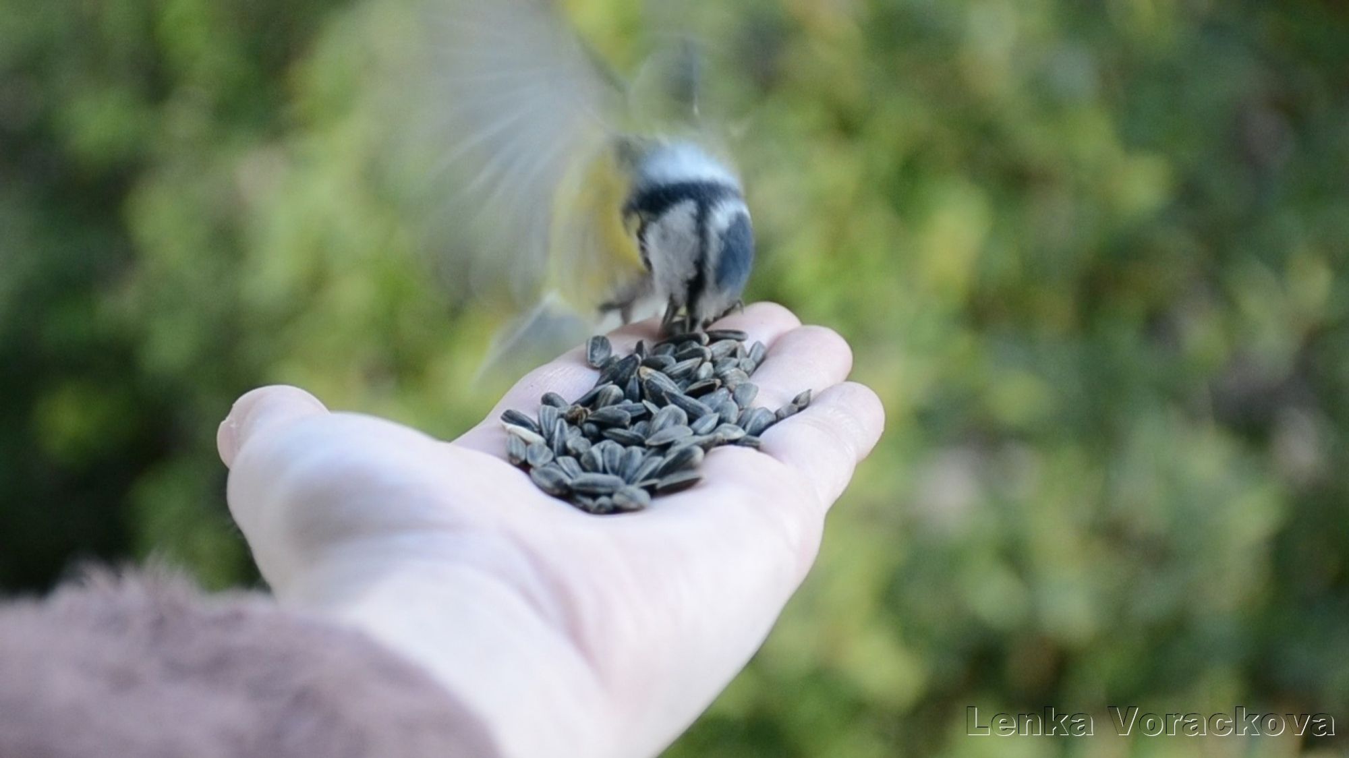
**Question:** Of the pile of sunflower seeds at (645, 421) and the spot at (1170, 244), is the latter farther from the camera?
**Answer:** Yes

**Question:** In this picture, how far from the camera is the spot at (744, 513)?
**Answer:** About 33.9 cm

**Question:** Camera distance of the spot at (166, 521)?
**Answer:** About 55.8 cm

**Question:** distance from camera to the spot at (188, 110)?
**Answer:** About 56.3 cm

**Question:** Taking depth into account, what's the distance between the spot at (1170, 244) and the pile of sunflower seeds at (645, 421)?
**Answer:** About 21.9 cm

